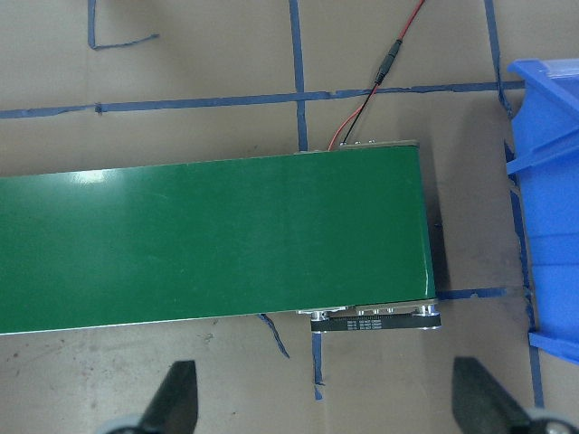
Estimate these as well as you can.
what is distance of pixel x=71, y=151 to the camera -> Its depth is about 484 mm.
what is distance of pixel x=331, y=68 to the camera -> Its depth is about 497 mm.
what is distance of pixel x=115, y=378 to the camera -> Its depth is about 457 mm.
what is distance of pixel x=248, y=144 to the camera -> Its depth is about 486 mm.
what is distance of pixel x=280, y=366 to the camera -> Its depth is about 459 mm.
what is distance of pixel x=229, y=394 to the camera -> Its depth is about 455 mm.
